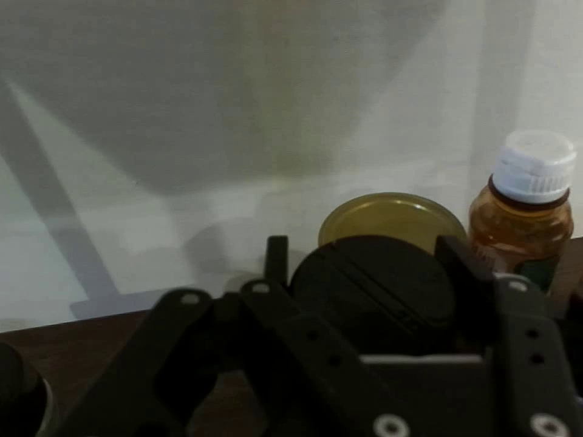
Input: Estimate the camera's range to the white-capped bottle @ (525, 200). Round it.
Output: About 0.19 m.
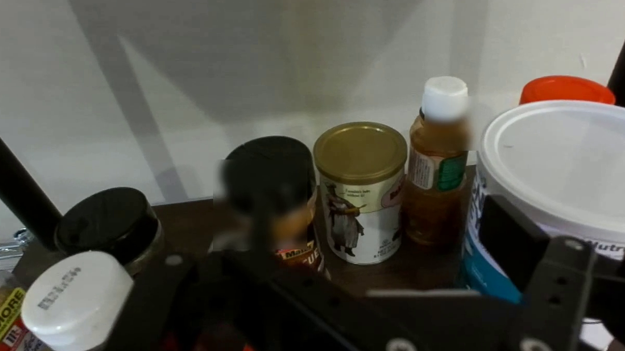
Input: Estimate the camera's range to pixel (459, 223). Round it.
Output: About 0.33 m.
